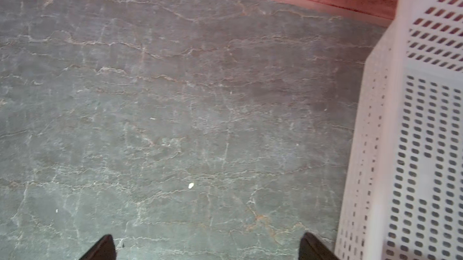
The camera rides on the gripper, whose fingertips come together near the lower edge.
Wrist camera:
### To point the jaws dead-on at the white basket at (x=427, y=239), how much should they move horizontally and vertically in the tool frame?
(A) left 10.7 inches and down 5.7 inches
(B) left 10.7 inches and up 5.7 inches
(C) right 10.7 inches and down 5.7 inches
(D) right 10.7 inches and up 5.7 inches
(C) right 10.7 inches and down 5.7 inches

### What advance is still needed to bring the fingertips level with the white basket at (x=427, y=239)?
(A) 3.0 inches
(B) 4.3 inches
(B) 4.3 inches

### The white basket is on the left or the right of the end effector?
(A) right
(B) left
(A) right

